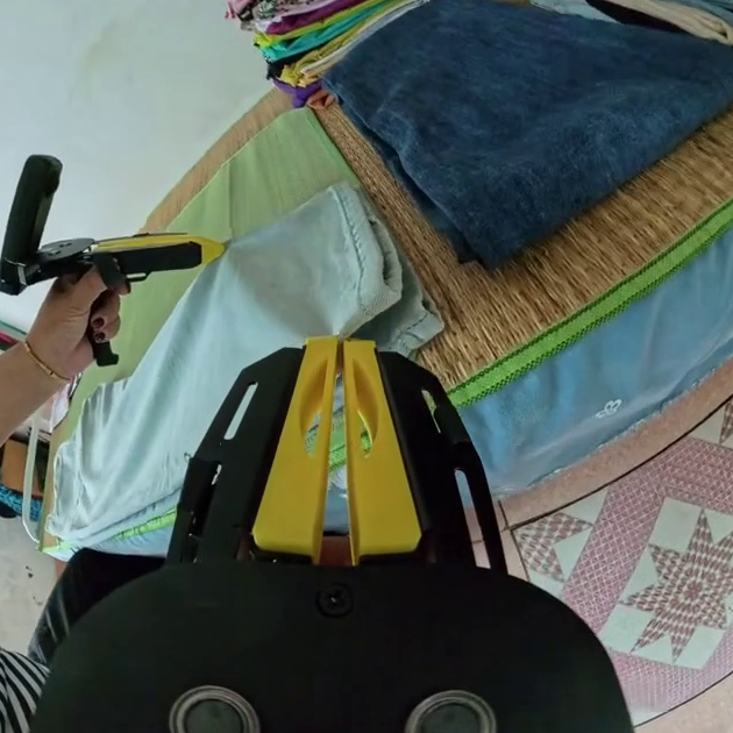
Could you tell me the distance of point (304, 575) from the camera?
5.0cm

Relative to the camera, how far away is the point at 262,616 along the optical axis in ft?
0.142

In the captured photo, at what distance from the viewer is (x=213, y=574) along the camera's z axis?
47mm

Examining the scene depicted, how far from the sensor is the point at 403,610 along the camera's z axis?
0.046 m

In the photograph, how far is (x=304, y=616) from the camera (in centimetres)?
4.4
